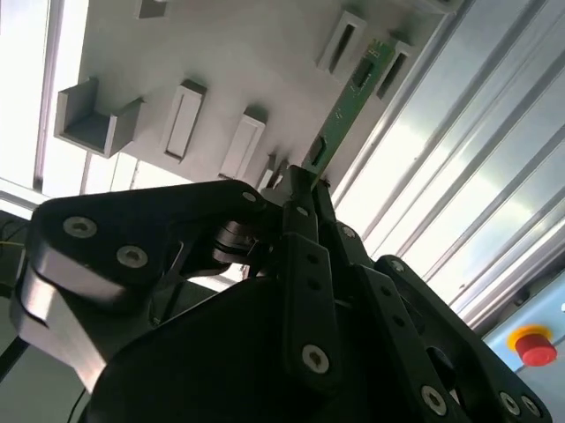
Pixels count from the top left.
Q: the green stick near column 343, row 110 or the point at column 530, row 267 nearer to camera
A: the green stick near column 343, row 110
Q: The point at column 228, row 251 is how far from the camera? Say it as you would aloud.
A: one hundred thirteen millimetres
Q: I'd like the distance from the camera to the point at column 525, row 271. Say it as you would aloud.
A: three hundred twenty-two millimetres
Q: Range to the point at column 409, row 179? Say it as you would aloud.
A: two hundred eighty-two millimetres
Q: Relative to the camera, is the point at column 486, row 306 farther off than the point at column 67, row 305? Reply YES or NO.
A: YES
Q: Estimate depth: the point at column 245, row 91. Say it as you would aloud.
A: two hundred forty-four millimetres
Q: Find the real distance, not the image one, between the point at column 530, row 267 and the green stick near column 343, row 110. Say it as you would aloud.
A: two hundred seventy-six millimetres
